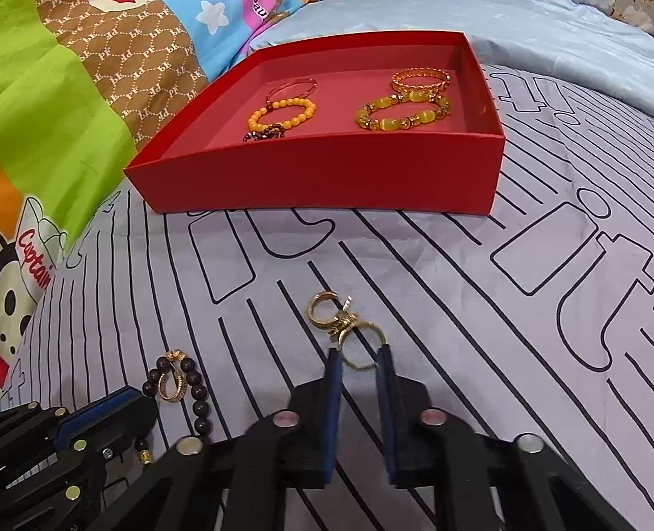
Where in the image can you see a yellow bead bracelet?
(401, 112)

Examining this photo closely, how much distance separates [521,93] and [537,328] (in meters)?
0.253

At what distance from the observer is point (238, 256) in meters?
0.177

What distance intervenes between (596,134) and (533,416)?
24.9cm

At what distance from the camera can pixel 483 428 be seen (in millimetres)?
98

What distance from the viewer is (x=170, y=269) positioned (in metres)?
0.187

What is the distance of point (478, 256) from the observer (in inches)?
5.56

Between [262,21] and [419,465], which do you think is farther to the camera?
[262,21]

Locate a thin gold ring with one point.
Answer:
(358,367)

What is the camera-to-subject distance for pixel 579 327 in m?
0.107

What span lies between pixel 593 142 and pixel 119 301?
0.382 meters

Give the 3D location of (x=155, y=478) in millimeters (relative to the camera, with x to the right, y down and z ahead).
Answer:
(-42, 49, 54)

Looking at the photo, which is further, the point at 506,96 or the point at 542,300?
the point at 506,96

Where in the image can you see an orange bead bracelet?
(282,112)

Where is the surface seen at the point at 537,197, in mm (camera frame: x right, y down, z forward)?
(123, -42, 154)

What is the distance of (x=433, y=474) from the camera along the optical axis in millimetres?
59

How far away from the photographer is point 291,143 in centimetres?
14.5

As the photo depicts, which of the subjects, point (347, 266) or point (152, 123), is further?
point (152, 123)

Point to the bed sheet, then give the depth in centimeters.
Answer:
(459, 295), 13.3 centimeters

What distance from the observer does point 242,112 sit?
0.303 metres

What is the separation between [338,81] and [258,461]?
13.57 inches
